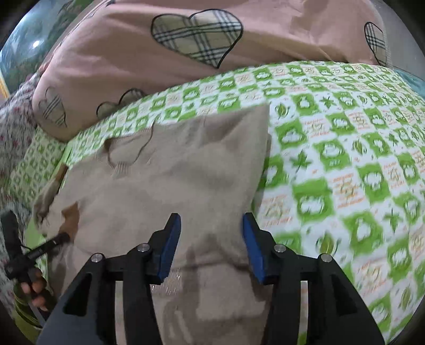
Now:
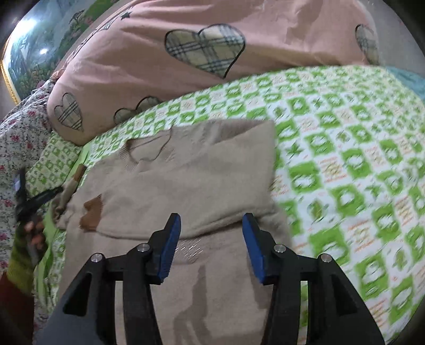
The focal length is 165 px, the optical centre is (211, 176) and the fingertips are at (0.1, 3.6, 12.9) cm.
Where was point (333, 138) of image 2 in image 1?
[348, 148]
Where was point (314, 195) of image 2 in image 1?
[325, 226]
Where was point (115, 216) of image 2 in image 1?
[92, 228]
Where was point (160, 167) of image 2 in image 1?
[138, 173]
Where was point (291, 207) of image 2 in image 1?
[295, 240]
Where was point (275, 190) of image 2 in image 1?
[275, 216]
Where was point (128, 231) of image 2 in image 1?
[105, 246]
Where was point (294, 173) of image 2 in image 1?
[300, 194]
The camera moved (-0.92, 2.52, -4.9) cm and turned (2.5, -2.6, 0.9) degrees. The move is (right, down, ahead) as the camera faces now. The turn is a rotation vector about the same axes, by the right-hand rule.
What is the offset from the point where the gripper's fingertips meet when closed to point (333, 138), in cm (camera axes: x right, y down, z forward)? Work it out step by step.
In image 1: (348, 148)
Lens distortion: too large to triangulate
Depth: about 18.3 cm
Right of the camera: about 17.3 cm
Down from the camera: about -5.4 cm
From the fingertips = (right, down, depth) - fingertips = (17.3, -5.4, 18.3) - (0.1, 3.6, 12.9) = (17.2, -9.0, 5.4) cm
Between the fingers? no
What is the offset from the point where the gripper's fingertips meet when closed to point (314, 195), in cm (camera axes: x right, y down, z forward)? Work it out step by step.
In image 1: (325, 226)
Lens distortion: too large to triangulate
Depth: about 15.7 cm
Right of the camera: about 11.5 cm
Down from the camera: about 2.2 cm
From the fingertips = (right, down, depth) - fingertips = (11.5, 2.2, 15.7) - (0.1, 3.6, 12.9) = (11.4, -1.4, 2.8) cm
Between the fingers? no
